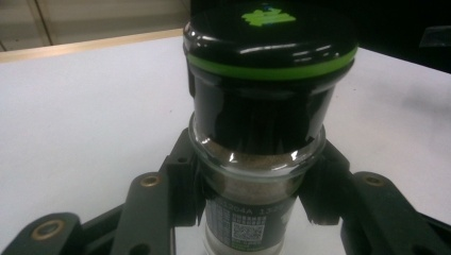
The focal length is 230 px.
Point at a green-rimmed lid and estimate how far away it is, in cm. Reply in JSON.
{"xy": [264, 40], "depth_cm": 4.7}
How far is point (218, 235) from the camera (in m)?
0.09
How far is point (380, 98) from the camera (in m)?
0.32
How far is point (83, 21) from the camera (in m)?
1.25
